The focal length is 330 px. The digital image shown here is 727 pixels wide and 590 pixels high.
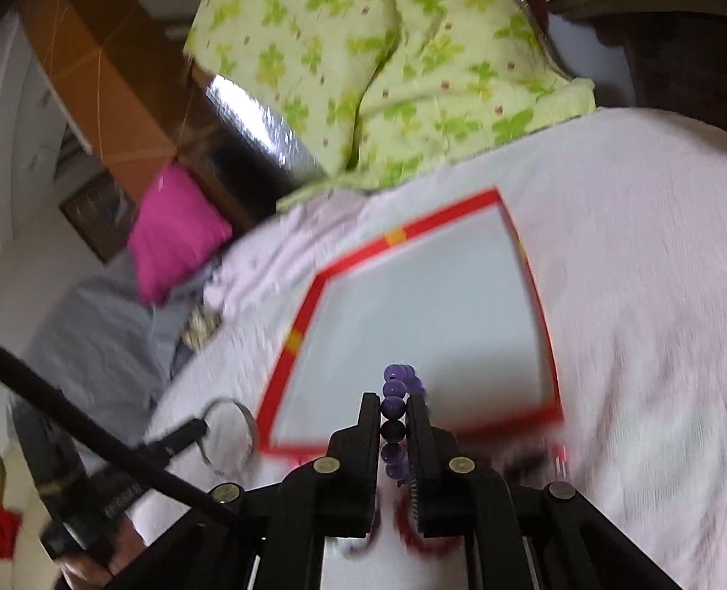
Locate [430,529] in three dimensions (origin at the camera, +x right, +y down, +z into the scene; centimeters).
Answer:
(1.5, 5.5, 6.1)

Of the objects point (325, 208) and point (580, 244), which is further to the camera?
point (325, 208)

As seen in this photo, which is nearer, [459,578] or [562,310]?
[459,578]

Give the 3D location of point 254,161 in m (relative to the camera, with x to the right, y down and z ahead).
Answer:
(-0.395, -0.479, 1.057)

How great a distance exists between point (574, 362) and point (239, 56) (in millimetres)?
1109

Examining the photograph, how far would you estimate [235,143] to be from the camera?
3.402 feet

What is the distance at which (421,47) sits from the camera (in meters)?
0.646

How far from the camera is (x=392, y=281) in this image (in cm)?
36.4

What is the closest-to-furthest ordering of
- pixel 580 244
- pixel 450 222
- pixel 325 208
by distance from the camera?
pixel 580 244
pixel 450 222
pixel 325 208

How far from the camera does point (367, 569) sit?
15.4cm

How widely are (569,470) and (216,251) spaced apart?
950 millimetres

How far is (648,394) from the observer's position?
128 mm

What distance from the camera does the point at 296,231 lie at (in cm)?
63.4

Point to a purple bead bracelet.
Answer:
(395, 404)

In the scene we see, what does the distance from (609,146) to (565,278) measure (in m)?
0.268

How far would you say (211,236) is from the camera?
837 mm

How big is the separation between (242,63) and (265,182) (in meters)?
0.452

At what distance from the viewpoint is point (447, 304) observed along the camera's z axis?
283 millimetres
